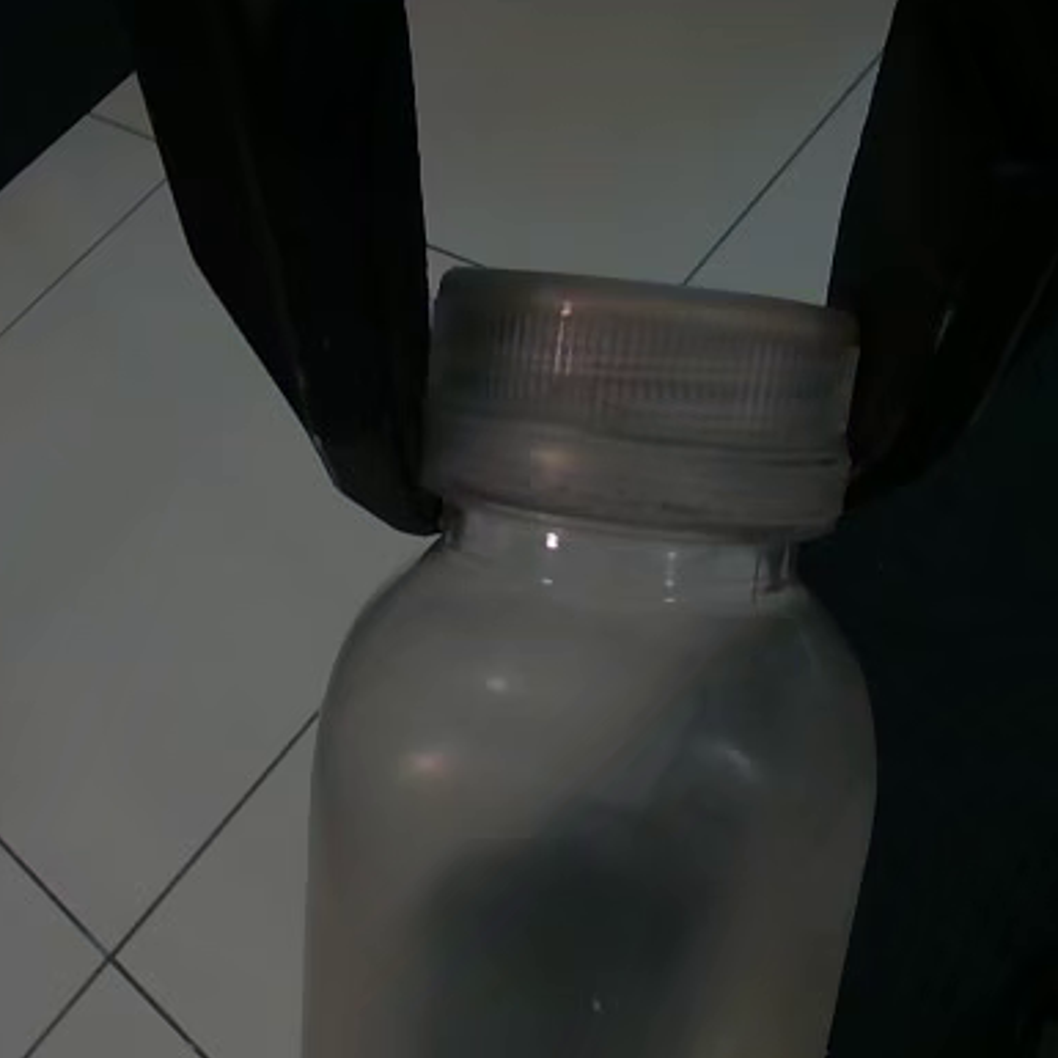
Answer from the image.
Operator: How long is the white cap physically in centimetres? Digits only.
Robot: 3.1
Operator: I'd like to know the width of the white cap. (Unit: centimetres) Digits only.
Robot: 1.7
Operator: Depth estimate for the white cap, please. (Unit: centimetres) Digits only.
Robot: 7.8
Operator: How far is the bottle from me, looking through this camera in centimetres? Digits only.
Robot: 8.6
